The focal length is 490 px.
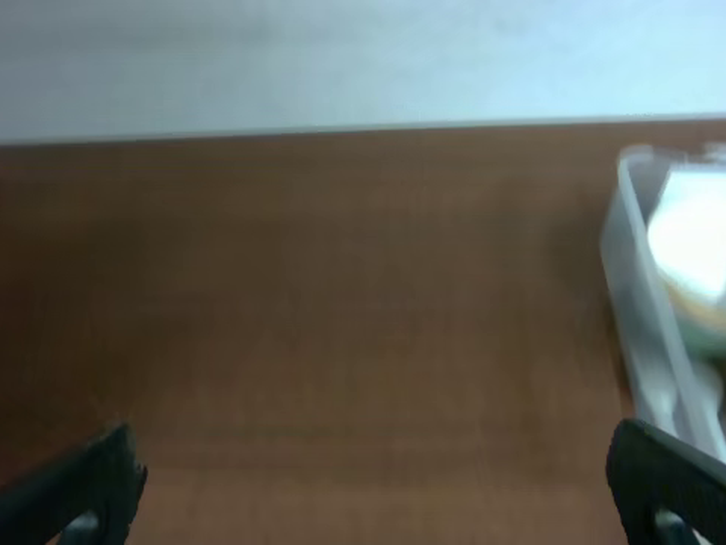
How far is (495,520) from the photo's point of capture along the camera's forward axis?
32.2 centimetres

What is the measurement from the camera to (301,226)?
0.513 meters

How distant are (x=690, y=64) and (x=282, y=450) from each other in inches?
22.74

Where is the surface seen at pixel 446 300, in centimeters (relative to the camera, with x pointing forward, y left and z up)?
(43.8, -7.6, -2.5)

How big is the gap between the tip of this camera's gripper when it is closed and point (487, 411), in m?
0.299

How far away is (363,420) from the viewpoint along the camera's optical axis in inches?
14.74

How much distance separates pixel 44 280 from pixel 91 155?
0.204 metres

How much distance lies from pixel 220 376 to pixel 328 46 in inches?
14.29

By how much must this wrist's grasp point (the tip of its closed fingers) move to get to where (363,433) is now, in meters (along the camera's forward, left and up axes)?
(0.272, 0.002, -0.087)

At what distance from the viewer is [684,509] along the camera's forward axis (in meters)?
0.072

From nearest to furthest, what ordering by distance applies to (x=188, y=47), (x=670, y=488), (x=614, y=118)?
(x=670, y=488)
(x=188, y=47)
(x=614, y=118)

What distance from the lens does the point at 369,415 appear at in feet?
1.233

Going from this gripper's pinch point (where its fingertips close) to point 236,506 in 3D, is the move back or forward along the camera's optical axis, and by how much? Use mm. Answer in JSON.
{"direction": "forward", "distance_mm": 248}

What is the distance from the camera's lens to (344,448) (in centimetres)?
36.1

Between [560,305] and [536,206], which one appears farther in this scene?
[536,206]

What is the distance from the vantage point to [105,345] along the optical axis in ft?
1.441

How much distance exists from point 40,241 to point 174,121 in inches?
8.21

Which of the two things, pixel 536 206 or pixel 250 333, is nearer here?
pixel 250 333

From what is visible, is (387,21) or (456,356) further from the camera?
(387,21)

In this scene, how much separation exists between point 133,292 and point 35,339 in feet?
0.298

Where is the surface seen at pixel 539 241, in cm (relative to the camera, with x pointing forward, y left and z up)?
(47.2, -17.2, 3.0)

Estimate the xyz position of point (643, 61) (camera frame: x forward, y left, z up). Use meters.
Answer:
(0.526, -0.309, 0.232)

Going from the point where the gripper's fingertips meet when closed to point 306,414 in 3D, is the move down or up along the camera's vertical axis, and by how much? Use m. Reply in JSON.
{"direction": "down", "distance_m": 0.075}

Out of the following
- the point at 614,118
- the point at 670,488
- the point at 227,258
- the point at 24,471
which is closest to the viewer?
the point at 670,488

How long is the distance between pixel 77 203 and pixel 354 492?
0.453 m

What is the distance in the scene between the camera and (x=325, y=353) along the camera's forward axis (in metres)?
0.415

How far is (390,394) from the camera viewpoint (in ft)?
1.264
